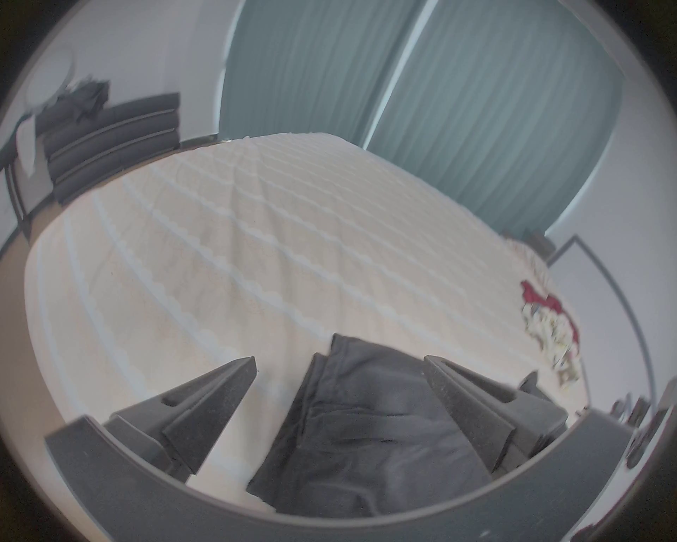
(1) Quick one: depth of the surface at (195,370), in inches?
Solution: It's 4.9 inches away.
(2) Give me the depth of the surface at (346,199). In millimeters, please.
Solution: The surface at (346,199) sits about 429 millimeters away.
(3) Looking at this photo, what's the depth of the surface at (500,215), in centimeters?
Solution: I'd estimate 122.5 centimeters.
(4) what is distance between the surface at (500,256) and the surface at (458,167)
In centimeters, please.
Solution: Approximately 85.1 centimeters.
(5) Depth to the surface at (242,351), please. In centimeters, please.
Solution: Somewhere near 15.4 centimeters.
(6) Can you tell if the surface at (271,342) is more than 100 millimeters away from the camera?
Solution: Yes.
